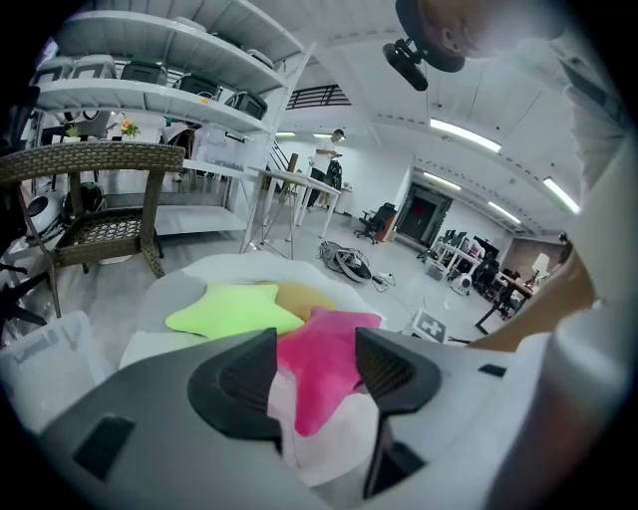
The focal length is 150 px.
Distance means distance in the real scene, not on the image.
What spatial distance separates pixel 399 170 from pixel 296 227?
11.645ft

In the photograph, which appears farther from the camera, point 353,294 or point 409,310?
point 409,310

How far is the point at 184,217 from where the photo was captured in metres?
1.001

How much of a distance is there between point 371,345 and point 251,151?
5.072 ft

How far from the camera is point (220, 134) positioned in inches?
32.46

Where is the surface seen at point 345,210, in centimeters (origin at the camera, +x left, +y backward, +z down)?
(-89.0, -468.7, -142.8)

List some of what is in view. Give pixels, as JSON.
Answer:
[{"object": "pink pillow", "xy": [324, 358]}, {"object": "wicker chair", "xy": [90, 189]}]

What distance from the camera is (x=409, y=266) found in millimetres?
2820

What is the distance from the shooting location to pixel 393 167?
12.329ft

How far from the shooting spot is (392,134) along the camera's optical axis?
10.390 feet

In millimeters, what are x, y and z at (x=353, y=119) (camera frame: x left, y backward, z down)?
(-989, -3273, -3780)

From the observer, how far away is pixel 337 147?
4.493 metres

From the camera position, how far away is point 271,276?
0.686m

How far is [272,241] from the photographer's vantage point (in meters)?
1.644

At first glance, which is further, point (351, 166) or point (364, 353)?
point (351, 166)

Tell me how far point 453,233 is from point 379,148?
3397 mm

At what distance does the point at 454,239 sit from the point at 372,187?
2.678 m

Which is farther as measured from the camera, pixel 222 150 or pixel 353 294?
pixel 222 150
